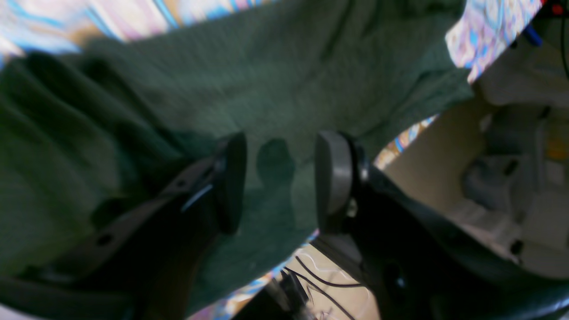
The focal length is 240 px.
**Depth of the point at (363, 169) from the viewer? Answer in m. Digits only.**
0.088

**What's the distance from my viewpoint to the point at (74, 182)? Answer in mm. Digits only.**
122

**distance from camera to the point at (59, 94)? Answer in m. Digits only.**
0.115

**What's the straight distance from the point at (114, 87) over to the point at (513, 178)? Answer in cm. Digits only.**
169.3

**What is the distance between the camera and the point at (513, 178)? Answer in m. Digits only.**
1.246

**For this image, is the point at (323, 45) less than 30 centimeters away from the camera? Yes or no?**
yes

